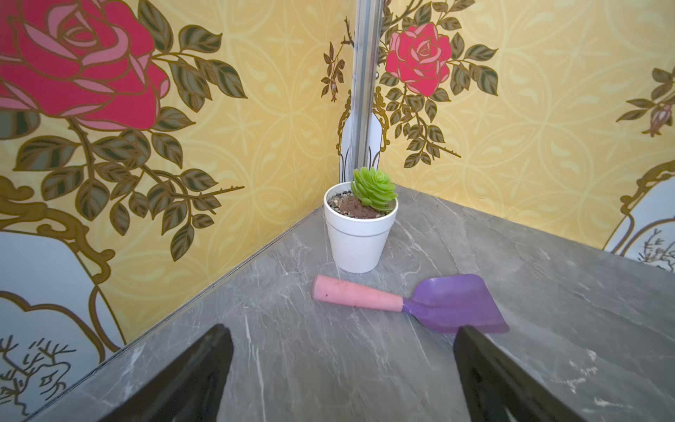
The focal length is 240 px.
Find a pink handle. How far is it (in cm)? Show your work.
Pixel: (334, 291)
Edge pixels: (313, 286), (402, 306)
Size in the image = sqrt((402 - 313)**2 + (306 - 286)**2) = 91 px
Real size ~ 10.0 cm
Distance = focal length * real size / size in the image = 240 * 10.0 / 91 = 26.4 cm
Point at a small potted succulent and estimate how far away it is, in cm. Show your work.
Pixel: (362, 204)
Edge pixels: (354, 170), (372, 269)
Size in the image = sqrt((372 - 354)**2 + (269 - 170)**2) = 101 px
Real size ~ 12.4 cm
Distance = focal length * real size / size in the image = 240 * 12.4 / 101 = 29.5 cm
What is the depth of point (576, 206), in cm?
39.9
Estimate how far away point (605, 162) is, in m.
0.360
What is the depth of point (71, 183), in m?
0.195
